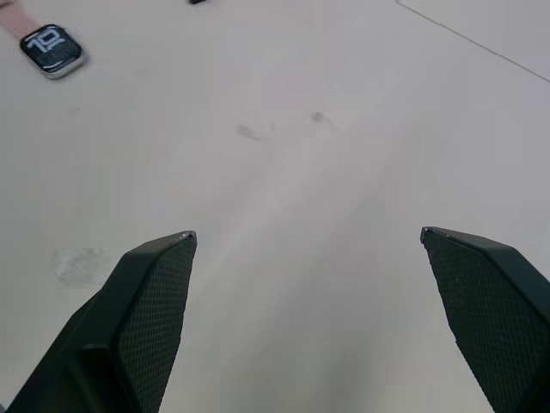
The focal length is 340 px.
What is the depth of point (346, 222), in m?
0.195
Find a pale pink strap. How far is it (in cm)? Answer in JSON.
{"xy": [18, 23], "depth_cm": 26.5}
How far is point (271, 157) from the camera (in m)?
0.218
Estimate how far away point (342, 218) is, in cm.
19.7
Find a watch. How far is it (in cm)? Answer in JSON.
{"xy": [56, 53], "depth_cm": 24.1}
